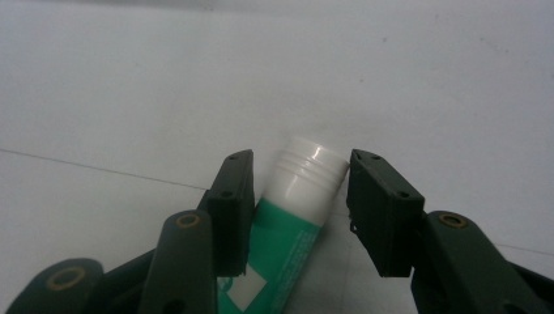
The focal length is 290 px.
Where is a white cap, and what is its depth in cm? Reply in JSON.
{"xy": [305, 183], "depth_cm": 8.3}
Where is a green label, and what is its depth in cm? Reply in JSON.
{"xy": [255, 292], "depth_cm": 7.9}
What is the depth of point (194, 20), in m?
0.140
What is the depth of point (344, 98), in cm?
12.6
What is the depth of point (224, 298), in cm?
8.0
